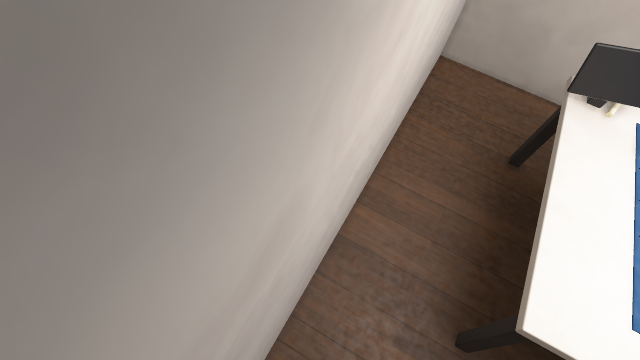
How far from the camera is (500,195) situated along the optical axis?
241.6 cm

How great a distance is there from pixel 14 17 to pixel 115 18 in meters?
0.04

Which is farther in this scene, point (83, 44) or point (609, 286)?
point (609, 286)

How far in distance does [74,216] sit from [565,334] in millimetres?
1554

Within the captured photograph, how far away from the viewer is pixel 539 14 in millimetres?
2580

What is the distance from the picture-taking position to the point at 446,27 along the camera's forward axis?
84.47 inches

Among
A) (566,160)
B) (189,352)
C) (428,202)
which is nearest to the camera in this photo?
(189,352)

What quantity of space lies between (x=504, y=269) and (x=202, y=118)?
2.33 m

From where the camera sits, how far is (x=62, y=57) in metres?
0.14

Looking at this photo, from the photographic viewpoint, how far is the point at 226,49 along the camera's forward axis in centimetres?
23.2

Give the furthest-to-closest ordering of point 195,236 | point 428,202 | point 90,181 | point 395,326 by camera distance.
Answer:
point 428,202
point 395,326
point 195,236
point 90,181

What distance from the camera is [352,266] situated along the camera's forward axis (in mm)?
2031

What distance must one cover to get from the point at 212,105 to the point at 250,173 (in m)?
0.14

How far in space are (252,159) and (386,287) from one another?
1811mm

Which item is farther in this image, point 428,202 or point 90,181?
point 428,202

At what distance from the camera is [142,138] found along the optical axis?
0.20 meters

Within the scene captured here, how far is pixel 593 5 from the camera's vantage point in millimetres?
2383

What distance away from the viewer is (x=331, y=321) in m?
1.85

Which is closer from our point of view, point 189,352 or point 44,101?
point 44,101

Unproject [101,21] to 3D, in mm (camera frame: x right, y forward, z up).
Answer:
(-94, 145, 68)

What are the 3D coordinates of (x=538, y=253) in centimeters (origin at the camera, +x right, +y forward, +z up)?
(89.8, 138.2, -30.2)

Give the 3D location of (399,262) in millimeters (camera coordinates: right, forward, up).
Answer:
(490, 2074, -509)

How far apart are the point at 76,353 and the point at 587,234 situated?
1.80 metres
